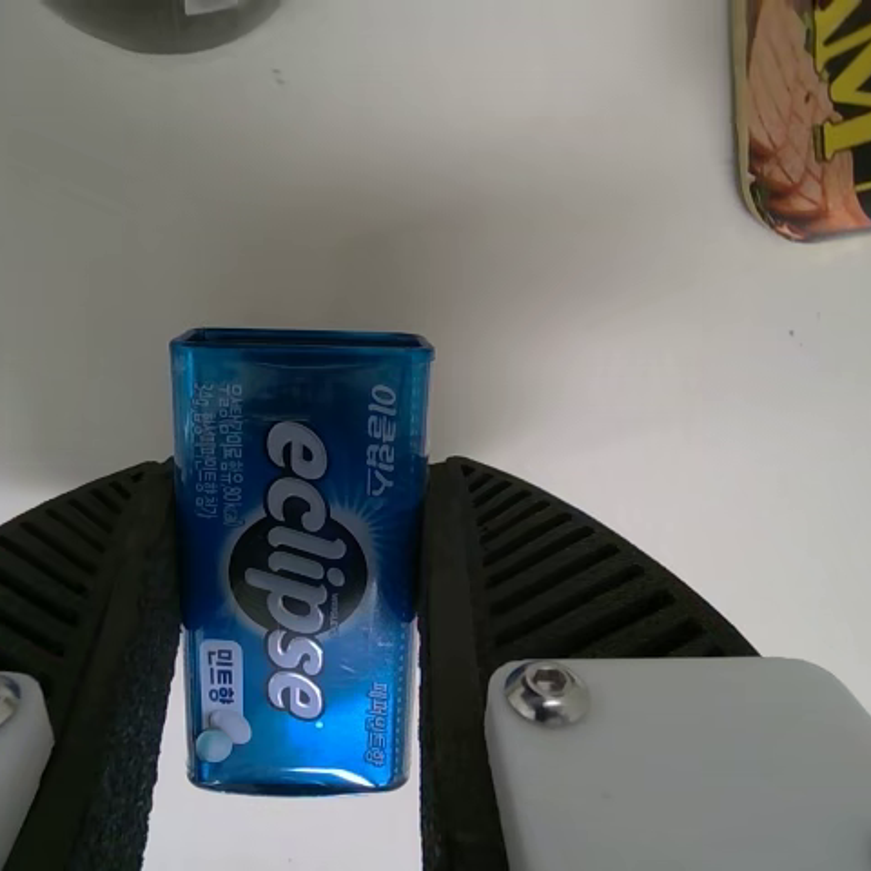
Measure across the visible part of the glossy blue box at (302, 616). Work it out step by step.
Actual size ≈ 7.3 cm
Edge pixels: (302, 332), (302, 793)
Apparent size = 793 - 332 = 461 px
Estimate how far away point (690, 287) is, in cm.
15.5
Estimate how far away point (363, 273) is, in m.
0.15
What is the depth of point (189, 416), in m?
0.10
